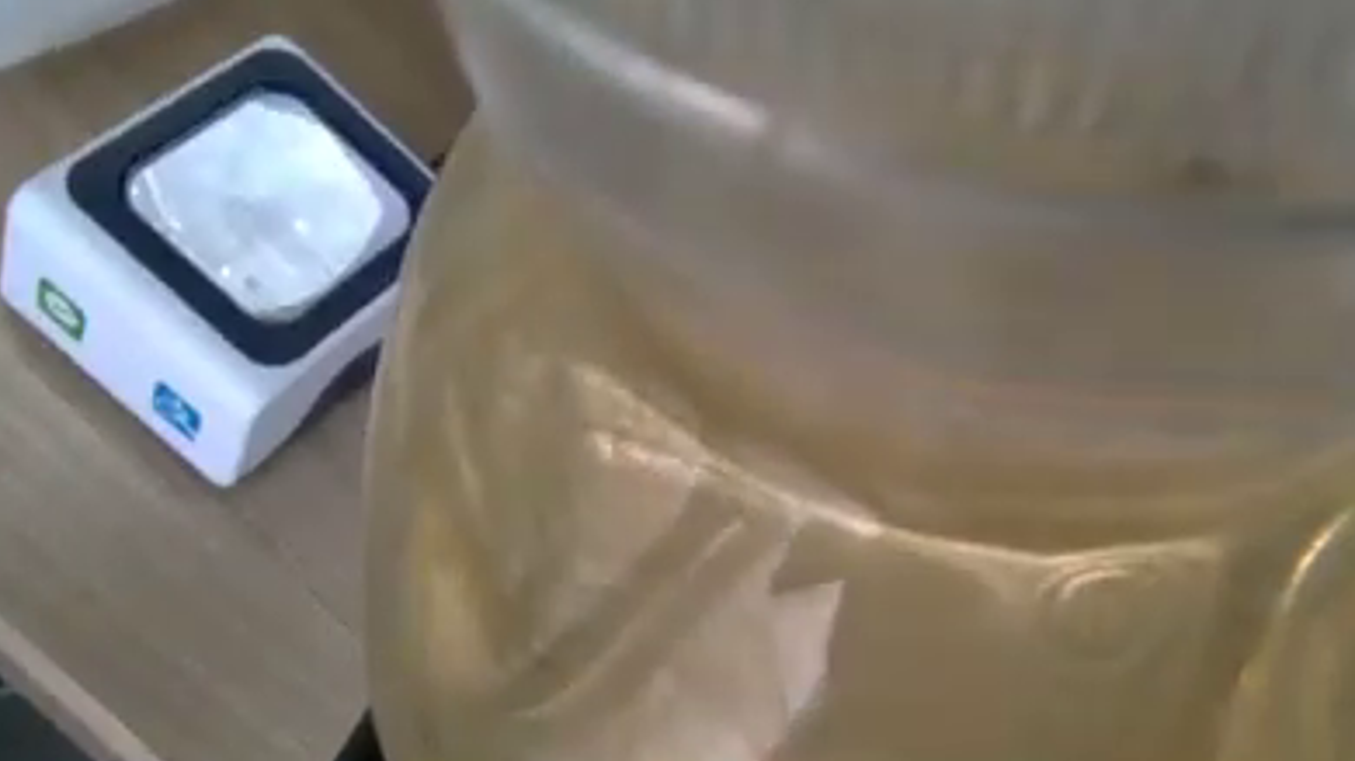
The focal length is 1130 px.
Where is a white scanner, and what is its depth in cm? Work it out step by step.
Position in the image: (217, 248)
Edge pixels: (101, 381), (356, 106)
Size in the image = √((356 − 101)² + (381 − 106)²) = 375 px
Real size ≈ 12.1 cm
Distance = focal length × real size ÷ size in the image = 1130 × 12.1 ÷ 375 = 36.5 cm
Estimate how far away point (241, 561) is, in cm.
37.0
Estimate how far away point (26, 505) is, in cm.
34.5
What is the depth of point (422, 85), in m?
0.476
